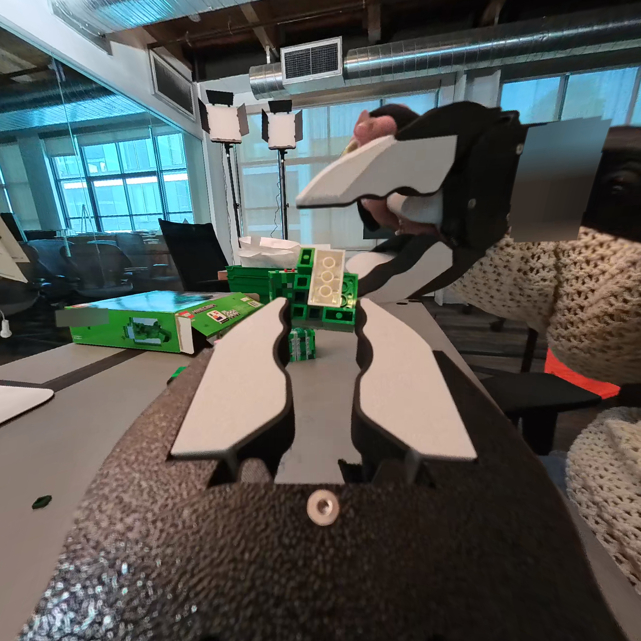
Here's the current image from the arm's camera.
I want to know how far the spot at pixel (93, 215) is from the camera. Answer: ~426.8 cm.
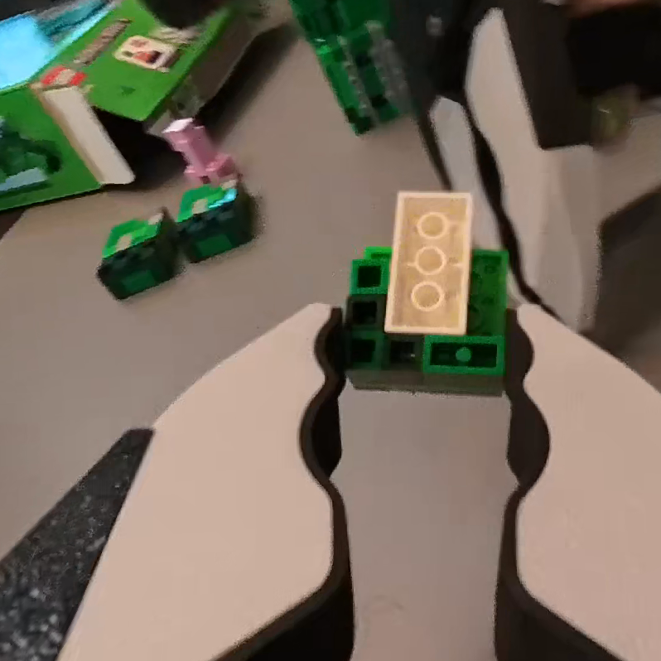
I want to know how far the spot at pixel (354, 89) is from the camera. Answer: ~37.2 cm.
